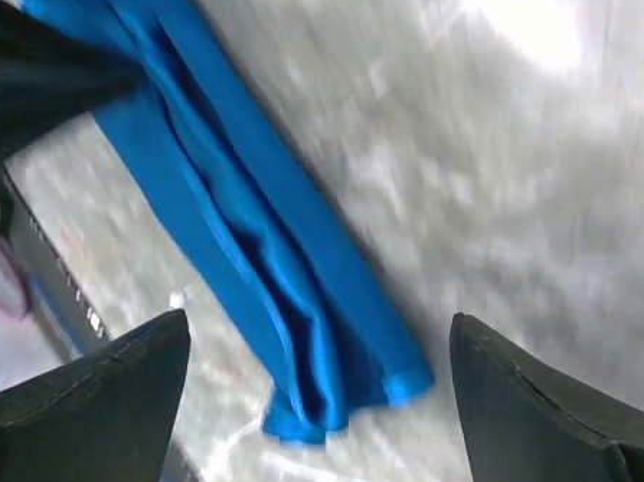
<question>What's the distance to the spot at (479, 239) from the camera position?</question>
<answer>~0.169 metres</answer>
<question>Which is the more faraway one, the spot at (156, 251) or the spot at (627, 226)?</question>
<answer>the spot at (156, 251)</answer>
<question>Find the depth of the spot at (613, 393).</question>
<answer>~0.158 metres</answer>
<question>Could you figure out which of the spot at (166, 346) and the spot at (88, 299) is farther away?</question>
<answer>the spot at (88, 299)</answer>
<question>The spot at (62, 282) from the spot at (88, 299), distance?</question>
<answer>~0.034 metres</answer>
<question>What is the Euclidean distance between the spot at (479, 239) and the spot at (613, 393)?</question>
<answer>~0.058 metres</answer>
